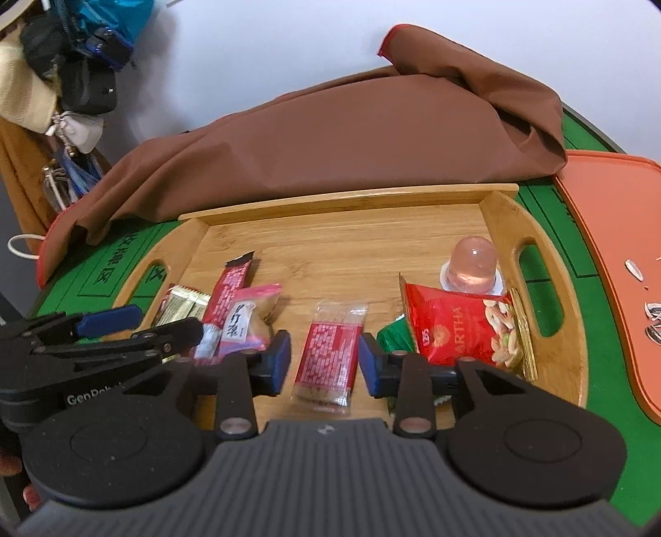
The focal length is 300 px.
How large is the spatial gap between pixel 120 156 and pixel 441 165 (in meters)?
1.203

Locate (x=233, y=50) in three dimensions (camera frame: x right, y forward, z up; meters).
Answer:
(-0.254, 0.673, 0.582)

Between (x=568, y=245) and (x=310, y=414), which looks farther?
(x=568, y=245)

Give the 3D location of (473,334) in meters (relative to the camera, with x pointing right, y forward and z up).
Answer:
(0.075, 0.142, -0.036)

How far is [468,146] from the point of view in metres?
0.301

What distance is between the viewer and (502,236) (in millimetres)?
224

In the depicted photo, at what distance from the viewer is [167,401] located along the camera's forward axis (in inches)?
2.43

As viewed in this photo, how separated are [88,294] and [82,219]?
0.118m

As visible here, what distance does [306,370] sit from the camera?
0.185m

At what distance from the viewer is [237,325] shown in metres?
0.200

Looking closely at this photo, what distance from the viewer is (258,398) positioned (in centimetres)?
18.6

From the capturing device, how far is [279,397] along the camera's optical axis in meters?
0.184

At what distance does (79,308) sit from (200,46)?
76.0 cm

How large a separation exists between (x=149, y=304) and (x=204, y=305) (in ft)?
0.337

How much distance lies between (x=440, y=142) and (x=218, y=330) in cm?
29.5

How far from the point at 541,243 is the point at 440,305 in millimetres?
106

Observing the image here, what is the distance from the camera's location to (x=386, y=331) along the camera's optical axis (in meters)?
0.177

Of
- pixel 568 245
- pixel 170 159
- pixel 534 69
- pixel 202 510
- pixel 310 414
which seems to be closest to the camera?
pixel 202 510

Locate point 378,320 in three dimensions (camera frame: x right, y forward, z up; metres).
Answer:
(0.036, 0.209, -0.040)

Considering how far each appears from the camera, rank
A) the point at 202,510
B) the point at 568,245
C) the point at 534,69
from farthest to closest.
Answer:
the point at 534,69, the point at 568,245, the point at 202,510

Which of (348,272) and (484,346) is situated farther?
(348,272)

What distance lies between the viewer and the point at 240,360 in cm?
8.9

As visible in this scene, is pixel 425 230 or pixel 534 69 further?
pixel 534 69
